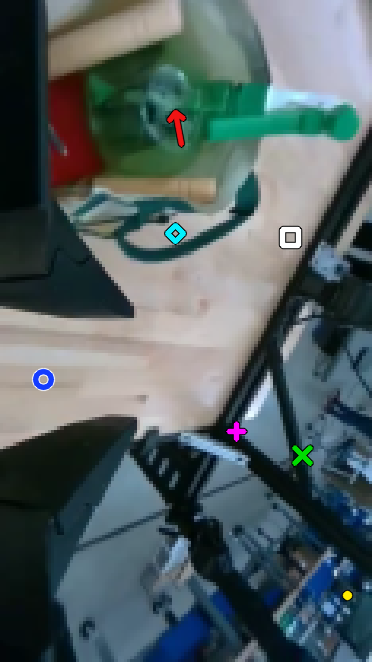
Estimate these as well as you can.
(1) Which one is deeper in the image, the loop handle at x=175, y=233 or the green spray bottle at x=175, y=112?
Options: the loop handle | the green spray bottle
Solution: the loop handle
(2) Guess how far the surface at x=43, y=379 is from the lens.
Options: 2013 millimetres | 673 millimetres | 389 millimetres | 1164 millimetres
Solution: 389 millimetres
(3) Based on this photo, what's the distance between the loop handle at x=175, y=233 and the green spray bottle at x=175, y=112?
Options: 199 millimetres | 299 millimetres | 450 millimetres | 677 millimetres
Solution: 199 millimetres
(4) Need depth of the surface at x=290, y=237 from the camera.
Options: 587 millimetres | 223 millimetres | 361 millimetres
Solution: 587 millimetres
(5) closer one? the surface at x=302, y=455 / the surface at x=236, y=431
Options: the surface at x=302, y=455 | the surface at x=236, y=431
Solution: the surface at x=302, y=455
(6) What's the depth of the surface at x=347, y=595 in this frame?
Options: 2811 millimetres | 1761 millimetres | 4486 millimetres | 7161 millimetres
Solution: 4486 millimetres
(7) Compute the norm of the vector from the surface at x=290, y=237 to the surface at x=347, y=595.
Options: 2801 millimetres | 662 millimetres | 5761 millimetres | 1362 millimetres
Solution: 5761 millimetres
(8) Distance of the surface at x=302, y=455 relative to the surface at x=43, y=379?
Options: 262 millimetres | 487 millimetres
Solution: 487 millimetres
